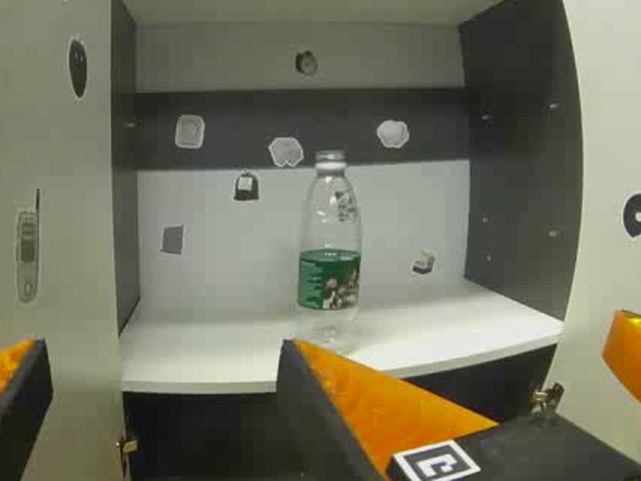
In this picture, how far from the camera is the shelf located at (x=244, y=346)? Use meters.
Its depth is about 0.506 meters.
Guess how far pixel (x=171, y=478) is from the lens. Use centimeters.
Roughly 48.9 centimeters from the viewpoint.
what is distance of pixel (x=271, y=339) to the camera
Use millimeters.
That's 537 millimeters.
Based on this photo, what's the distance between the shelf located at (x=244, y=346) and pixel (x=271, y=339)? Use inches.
Best guess: 1.6 inches.
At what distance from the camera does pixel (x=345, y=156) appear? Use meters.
Approximately 0.674 meters.
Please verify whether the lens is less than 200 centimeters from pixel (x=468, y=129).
yes
